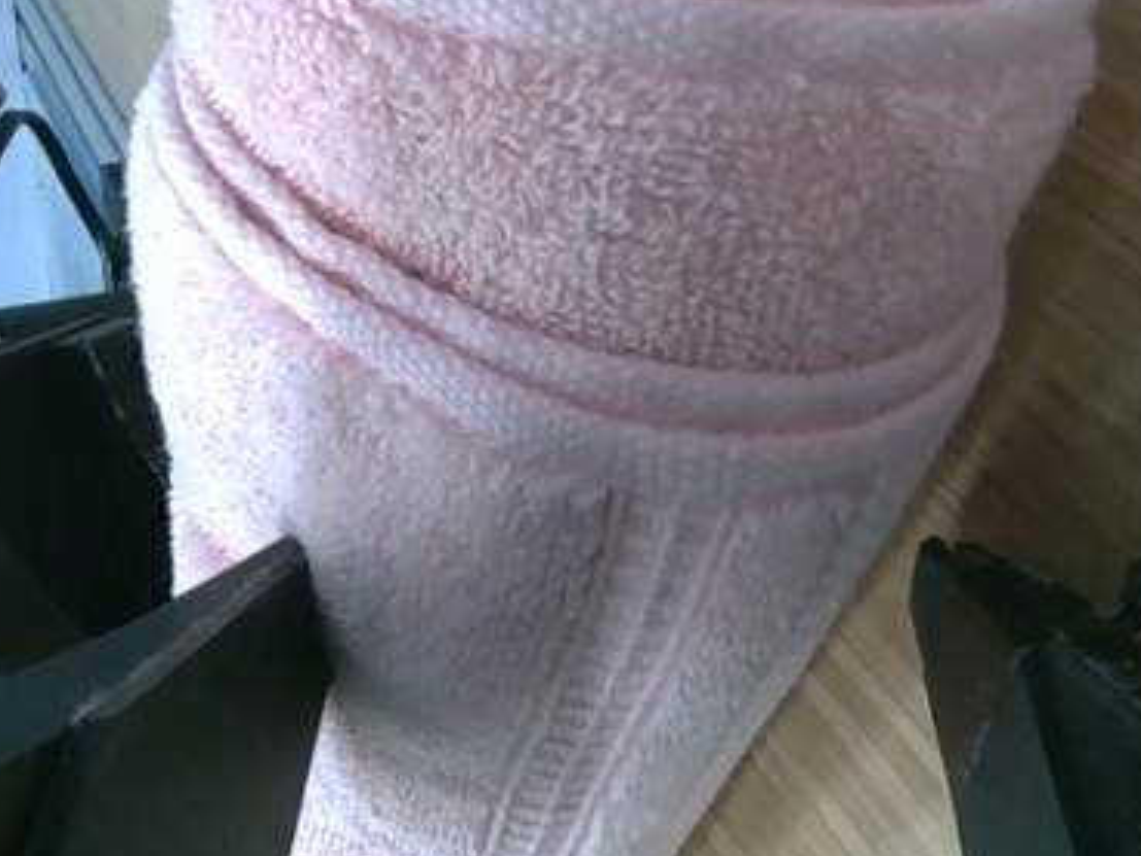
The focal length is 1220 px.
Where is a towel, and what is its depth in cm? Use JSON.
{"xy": [576, 183], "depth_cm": 9.2}
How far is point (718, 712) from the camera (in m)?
0.131
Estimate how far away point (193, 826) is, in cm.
10.4
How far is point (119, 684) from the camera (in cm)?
9.7
